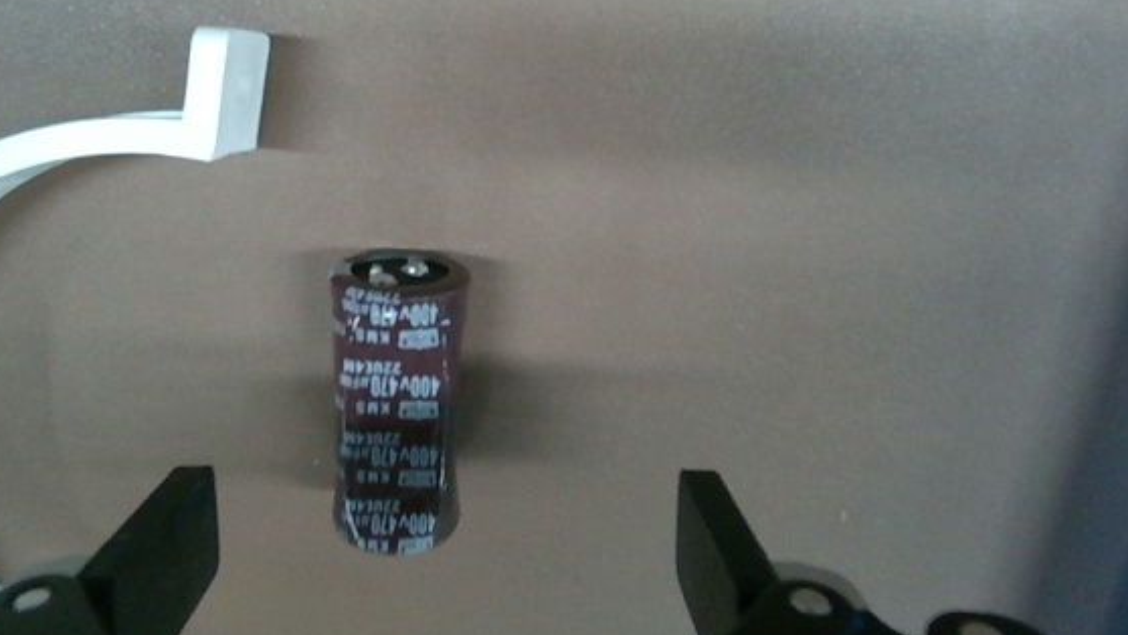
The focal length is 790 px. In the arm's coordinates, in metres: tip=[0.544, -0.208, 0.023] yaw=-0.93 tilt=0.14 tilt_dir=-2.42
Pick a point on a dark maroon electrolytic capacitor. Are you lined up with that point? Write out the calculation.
Dark maroon electrolytic capacitor: at (393, 401)
Where the gripper would land: (447, 500)
Gap right in the picture ≈ -0.011 m
Gap up in the picture ≈ 0.024 m
Picture right, in the arm's axes = (cos(yaw), sin(yaw)) = (cos(-0.93), sin(-0.93)) = (0.598, -0.802)
Picture up, in the arm's axes = (-sin(yaw), cos(yaw)) = (0.802, 0.598)
Move = gap right · picture right + gap up · picture up = -0.011 · (0.598, -0.802) + 0.024 · (0.802, 0.598) = (0.013, 0.023) m
New position = tip + move = (0.544, -0.208) + (0.013, 0.023) = (0.557, -0.185) m
Length of the move = √(0.013² + 0.023²) = 0.026 m
Lined up (within 0.02 m)? 0.026 ≥ 0.02, so no
